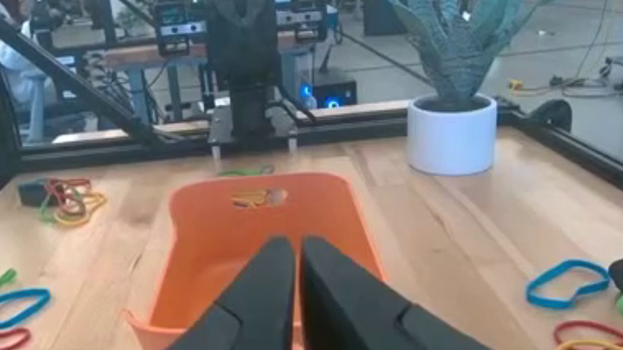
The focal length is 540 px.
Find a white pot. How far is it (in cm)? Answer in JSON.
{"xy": [449, 135], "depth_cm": 58.8}
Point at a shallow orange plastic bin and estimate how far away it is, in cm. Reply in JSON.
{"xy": [230, 212], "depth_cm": 45.1}
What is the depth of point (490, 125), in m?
0.592
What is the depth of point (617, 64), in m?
3.445
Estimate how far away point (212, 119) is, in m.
0.781
